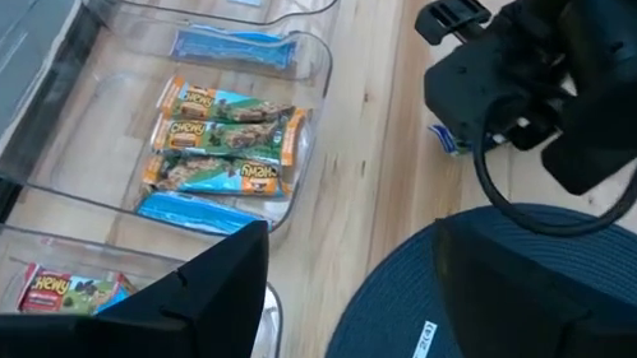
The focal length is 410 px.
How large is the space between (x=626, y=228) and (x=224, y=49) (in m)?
0.426

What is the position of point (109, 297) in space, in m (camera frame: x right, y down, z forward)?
(-0.165, 0.094, 0.325)

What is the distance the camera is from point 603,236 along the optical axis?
1.227 ft

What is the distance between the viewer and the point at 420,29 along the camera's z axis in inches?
13.21

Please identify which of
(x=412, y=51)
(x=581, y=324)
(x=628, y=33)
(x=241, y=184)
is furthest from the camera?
(x=412, y=51)

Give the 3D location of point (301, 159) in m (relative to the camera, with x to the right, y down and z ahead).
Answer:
(-0.015, -0.018, 0.377)

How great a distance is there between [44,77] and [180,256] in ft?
0.753

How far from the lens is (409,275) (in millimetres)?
358

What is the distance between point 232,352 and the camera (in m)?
0.077

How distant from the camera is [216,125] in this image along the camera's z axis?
382 mm

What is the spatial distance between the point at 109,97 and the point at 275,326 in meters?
0.283

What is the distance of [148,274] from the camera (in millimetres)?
356

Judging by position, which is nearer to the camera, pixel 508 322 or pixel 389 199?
pixel 508 322

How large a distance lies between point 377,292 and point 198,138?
210 mm

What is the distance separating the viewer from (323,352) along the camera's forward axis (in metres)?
0.337

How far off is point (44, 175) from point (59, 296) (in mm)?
124

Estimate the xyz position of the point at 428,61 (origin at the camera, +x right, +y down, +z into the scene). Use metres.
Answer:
(0.119, -0.127, 0.445)

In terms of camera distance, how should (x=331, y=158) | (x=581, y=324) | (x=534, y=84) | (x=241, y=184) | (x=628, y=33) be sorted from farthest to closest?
(x=331, y=158), (x=241, y=184), (x=534, y=84), (x=628, y=33), (x=581, y=324)

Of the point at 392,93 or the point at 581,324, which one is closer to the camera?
the point at 581,324

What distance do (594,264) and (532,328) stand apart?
1.212 ft

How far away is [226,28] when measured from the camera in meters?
0.430

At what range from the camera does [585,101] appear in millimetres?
187

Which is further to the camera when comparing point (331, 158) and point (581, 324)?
point (331, 158)
